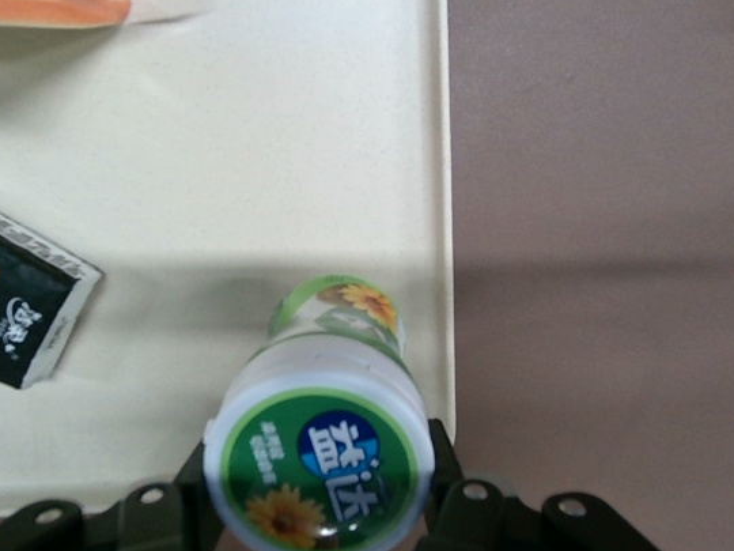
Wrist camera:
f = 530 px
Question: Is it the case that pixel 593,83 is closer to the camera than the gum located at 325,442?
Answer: no

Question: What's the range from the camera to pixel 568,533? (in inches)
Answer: The depth is 3.7 inches.

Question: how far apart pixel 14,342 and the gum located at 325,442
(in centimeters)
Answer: 15.5 centimeters

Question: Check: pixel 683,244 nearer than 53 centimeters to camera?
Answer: yes

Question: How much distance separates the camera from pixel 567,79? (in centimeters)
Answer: That's 21.1 centimeters.

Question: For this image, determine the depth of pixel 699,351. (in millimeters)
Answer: 234 millimeters, roughly.

